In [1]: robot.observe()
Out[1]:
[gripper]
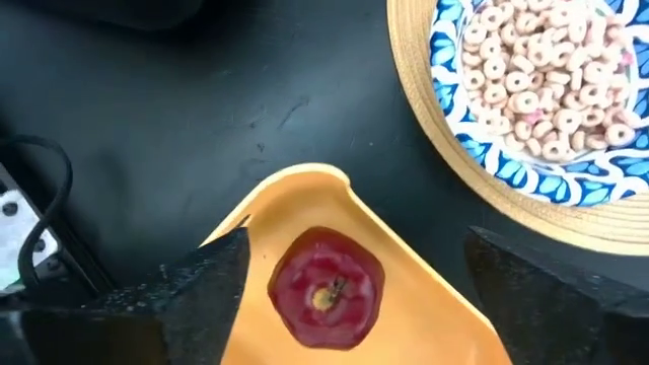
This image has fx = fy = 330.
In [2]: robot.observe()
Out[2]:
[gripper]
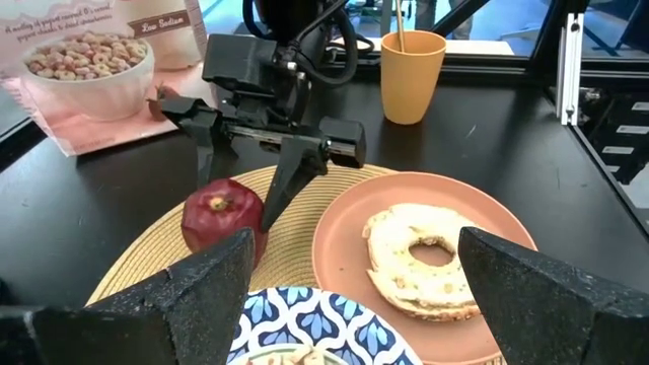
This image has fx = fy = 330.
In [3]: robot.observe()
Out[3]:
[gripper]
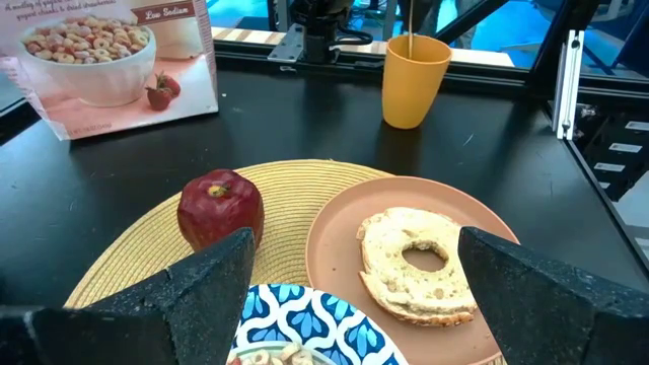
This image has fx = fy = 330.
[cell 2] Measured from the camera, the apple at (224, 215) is 23.6 cm away.
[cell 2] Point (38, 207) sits 35.6 cm from the camera.
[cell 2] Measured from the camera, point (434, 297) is 24.0 cm away.
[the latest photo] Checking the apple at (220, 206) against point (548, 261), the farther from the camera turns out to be the apple at (220, 206).
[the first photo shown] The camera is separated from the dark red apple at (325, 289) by 16.0 cm.
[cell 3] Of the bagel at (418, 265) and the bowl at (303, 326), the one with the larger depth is the bagel.
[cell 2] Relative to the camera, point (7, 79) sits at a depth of 35.1 cm.
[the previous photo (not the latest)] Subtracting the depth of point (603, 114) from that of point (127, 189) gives -15.8 cm.
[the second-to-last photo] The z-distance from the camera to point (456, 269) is 25.8 cm.
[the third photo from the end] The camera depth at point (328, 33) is 23.9 cm.
